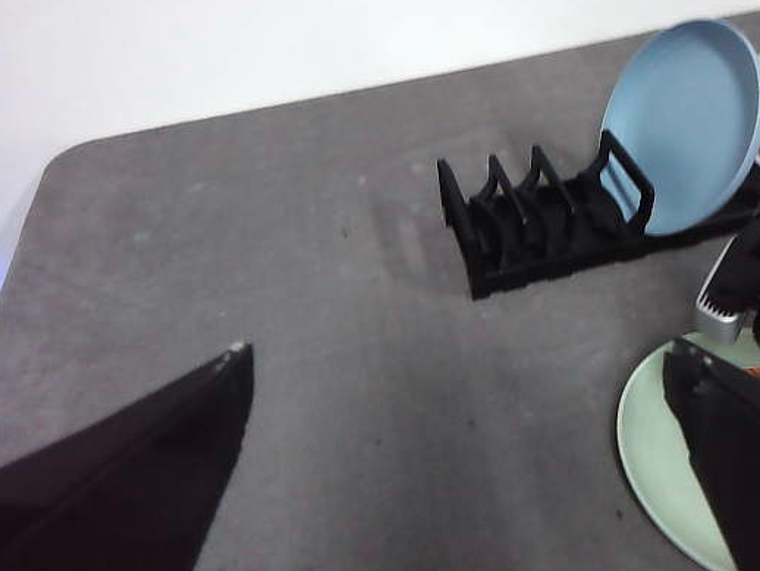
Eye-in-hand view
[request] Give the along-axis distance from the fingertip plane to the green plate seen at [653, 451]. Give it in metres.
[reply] 0.278
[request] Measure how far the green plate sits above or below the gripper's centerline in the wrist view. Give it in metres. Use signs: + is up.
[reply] -0.246
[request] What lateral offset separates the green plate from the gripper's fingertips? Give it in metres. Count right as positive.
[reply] 0.138
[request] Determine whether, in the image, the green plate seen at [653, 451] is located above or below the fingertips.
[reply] below
